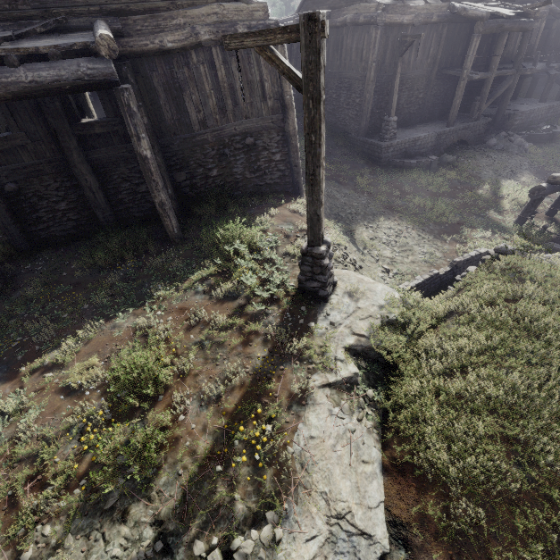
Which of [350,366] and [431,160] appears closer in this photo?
[350,366]

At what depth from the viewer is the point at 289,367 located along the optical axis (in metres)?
5.18

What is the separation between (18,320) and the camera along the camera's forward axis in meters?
6.75

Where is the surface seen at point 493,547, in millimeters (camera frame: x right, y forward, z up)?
(2378, 3145, -2975)

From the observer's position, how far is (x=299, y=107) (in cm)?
2167

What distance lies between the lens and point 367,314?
610 cm

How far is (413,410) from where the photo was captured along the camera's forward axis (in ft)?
14.7

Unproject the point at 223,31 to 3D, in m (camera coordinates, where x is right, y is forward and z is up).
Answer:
(-1.60, 8.23, 7.10)

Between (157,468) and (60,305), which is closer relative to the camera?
(157,468)

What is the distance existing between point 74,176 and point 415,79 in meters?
19.3

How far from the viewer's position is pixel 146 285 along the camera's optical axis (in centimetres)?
735

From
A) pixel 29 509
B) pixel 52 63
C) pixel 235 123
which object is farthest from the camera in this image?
pixel 235 123

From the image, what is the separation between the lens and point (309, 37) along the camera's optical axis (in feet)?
12.7

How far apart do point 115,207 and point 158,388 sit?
286 inches

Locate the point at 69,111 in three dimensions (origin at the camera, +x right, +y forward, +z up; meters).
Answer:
(-5.84, 8.01, 4.68)

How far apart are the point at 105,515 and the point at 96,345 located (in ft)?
10.5

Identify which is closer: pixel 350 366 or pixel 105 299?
pixel 350 366

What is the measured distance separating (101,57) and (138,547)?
8760mm

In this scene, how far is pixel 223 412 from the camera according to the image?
4.26 metres

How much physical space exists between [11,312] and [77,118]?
217 inches

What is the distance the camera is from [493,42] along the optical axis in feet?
60.6

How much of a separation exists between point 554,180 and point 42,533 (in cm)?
1757

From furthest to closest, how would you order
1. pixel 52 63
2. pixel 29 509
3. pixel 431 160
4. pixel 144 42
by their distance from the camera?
pixel 431 160
pixel 144 42
pixel 52 63
pixel 29 509
